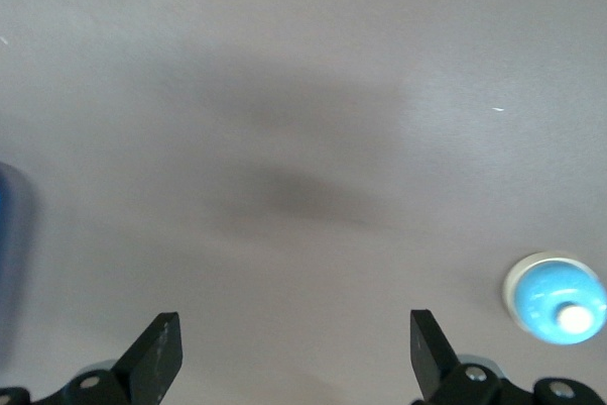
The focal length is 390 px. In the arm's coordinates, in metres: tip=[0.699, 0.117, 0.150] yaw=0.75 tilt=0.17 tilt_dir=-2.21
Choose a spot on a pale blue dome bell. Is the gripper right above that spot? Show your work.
Pale blue dome bell: pixel (555, 297)
Going straight down, the gripper lands at: (336, 222)
Offset right in the picture ≈ 0.152 m
Offset up in the picture ≈ -0.039 m
Picture right, in the arm's axes = (cos(yaw), sin(yaw)) = (cos(0.75), sin(0.75)) = (0.732, 0.682)
Picture up, in the arm's axes = (-sin(yaw), cos(yaw)) = (-0.682, 0.732)
Move = offset right · picture right + offset up · picture up = 0.152 · (0.732, 0.682) + (-0.039) · (-0.682, 0.732) = (0.138, 0.075) m
New position = tip + move = (0.699, 0.117) + (0.138, 0.075) = (0.837, 0.192) m
Distance to move = √(0.138² + 0.075²) = 0.157 m
Lined up (within 0.02 m)? 0.157 ≥ 0.02, so no
